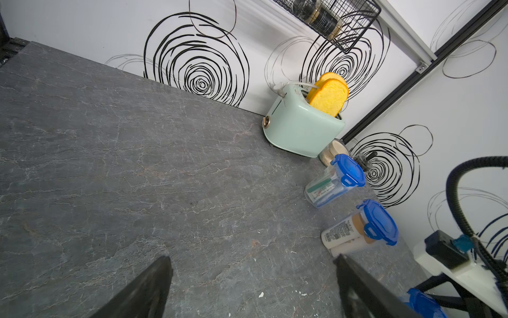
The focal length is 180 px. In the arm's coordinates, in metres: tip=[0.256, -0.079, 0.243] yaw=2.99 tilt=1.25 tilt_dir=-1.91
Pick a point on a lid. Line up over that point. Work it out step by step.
Lid: pixel (380, 229)
Where the gripper would land: (170, 305)
Gap right in the image ≈ 0.334 m
Gap up in the image ≈ 0.114 m
Image right, in the arm's axes = (cos(yaw), sin(yaw)) = (cos(2.99), sin(2.99)) = (-0.989, 0.151)
Image up, in the arm's axes = (-sin(yaw), cos(yaw)) = (-0.151, -0.989)
Move = gap right × image right + gap up × image up = 0.334 × (-0.989, 0.151) + 0.114 × (-0.151, -0.989) = (-0.348, -0.062) m
Target = tip + move = (0.256, -0.079) + (-0.348, -0.062) = (-0.092, -0.141) m
Distance to move = √((-0.348)² + (-0.062)²) = 0.353 m
Lined up before the move (within 0.02 m)? 0.353 ≥ 0.02, so no
